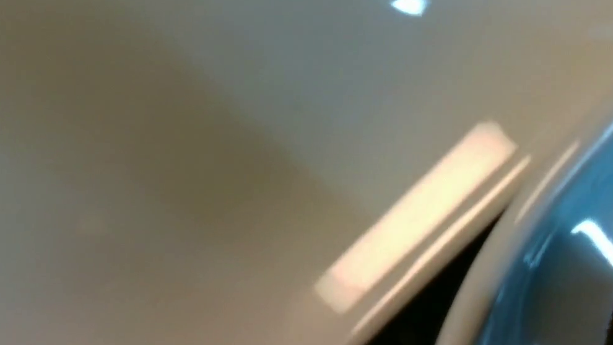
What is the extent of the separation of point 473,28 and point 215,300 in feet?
0.228

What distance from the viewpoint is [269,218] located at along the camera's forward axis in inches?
4.16

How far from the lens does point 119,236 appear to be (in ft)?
0.341

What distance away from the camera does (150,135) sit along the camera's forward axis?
0.332ft

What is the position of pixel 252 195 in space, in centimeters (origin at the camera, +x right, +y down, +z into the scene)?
(-1.0, 0.4, 10.5)

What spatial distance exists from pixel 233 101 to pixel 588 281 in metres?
0.080

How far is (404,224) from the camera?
104 millimetres

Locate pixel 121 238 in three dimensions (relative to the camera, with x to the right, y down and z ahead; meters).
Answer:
(-0.034, 0.012, 0.104)

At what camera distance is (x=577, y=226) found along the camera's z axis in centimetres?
11.0

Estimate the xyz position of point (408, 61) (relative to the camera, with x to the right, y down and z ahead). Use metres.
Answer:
(0.018, -0.020, 0.102)

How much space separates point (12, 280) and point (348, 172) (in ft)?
0.207

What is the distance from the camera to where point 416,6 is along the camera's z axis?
10.0 centimetres

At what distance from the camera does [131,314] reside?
0.347ft

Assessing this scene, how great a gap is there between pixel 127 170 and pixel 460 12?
0.218 feet

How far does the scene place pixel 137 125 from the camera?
0.330 ft

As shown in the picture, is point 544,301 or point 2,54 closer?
point 2,54

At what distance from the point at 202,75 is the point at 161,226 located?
0.029 meters

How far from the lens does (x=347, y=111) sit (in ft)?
0.335
